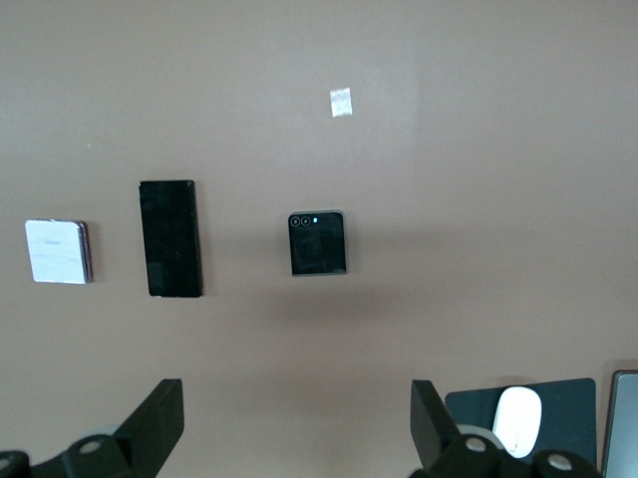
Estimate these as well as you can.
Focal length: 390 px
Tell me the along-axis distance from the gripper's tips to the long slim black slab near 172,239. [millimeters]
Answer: 345 millimeters
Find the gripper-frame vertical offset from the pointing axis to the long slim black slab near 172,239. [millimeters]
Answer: Up 37 millimeters
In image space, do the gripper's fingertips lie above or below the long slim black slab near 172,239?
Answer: Below
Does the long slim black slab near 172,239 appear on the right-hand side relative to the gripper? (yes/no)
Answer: No
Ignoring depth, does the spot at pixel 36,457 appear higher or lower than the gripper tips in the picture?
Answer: Lower
